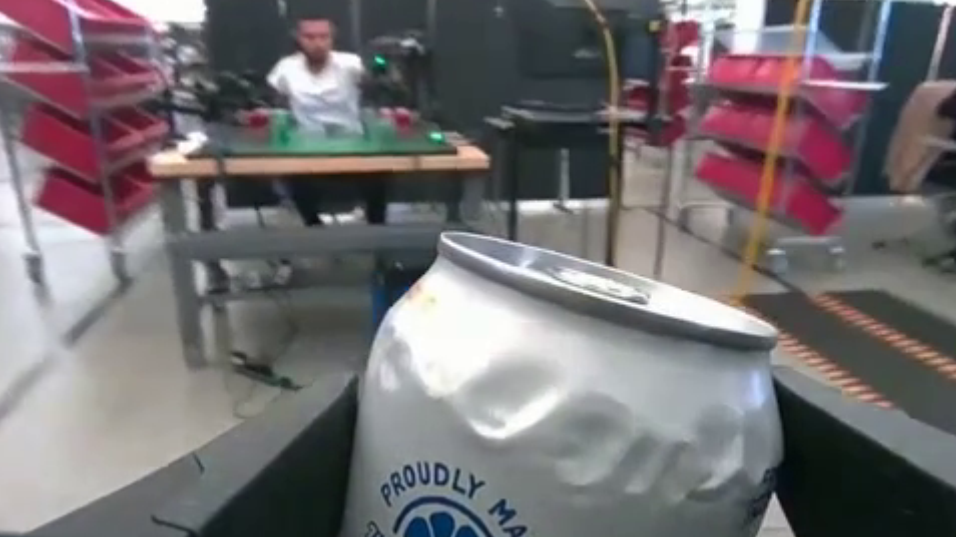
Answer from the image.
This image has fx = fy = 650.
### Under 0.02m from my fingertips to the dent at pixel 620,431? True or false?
false

